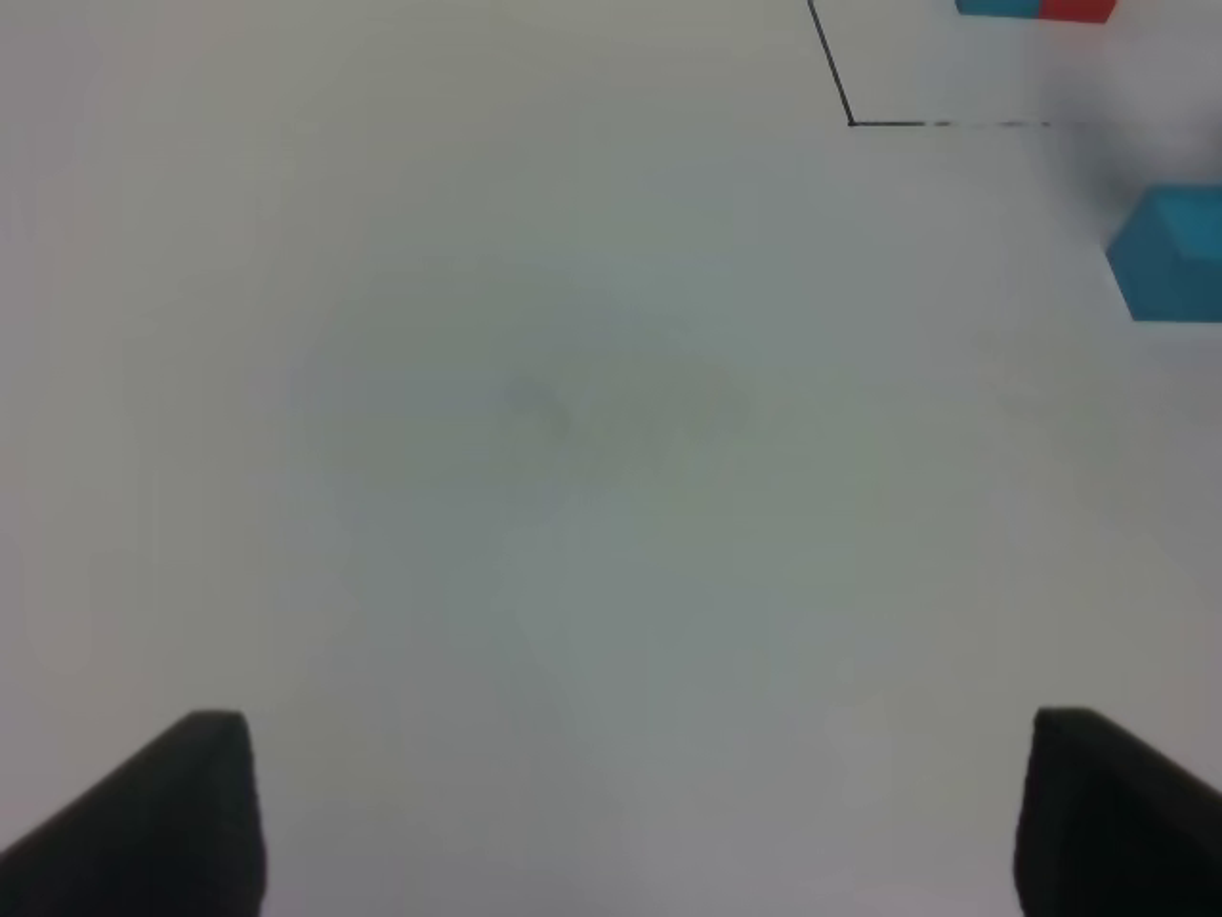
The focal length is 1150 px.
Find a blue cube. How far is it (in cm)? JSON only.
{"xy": [1165, 256], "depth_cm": 44.8}
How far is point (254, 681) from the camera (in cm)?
34.4
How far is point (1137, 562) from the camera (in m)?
0.402
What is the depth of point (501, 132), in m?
0.503
